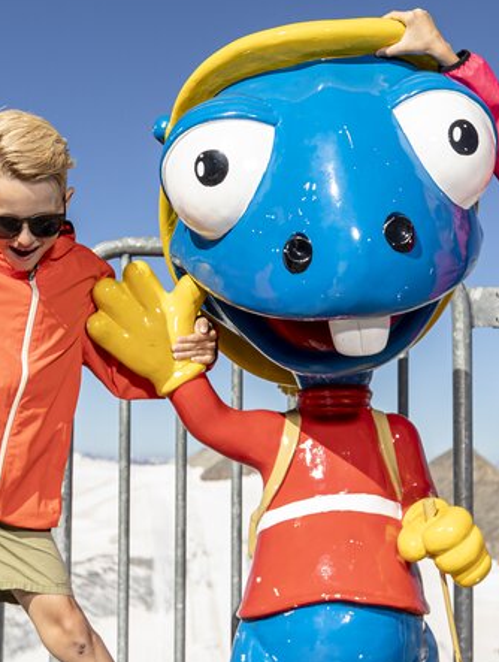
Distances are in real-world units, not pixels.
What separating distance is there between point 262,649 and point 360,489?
39 cm

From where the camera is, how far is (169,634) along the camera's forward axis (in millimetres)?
9847

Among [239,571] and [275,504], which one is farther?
[239,571]

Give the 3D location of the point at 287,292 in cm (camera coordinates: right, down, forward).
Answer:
(7, -7, 238)

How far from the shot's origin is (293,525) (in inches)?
103

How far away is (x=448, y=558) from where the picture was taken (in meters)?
2.52

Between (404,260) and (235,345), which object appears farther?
(235,345)

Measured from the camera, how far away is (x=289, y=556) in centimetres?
260

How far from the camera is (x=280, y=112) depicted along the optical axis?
2491 millimetres

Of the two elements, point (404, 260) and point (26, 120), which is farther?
point (26, 120)

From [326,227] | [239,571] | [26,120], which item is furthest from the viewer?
[239,571]

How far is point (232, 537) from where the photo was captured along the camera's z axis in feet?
11.8

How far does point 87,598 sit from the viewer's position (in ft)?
33.3

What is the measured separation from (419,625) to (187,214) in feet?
3.26

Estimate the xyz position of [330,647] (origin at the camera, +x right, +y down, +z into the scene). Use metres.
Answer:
(0.16, 0.64, 2.54)

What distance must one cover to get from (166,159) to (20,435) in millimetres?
719

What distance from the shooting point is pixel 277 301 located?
2407mm

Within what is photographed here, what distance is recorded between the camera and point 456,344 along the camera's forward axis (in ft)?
11.6

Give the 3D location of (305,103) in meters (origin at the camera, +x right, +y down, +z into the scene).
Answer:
(0.11, -0.45, 2.50)

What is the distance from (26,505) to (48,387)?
27 centimetres

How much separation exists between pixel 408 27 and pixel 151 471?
40.8 ft

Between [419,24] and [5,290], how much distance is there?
1.08 m

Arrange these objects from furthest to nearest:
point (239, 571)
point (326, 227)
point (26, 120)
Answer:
1. point (239, 571)
2. point (26, 120)
3. point (326, 227)
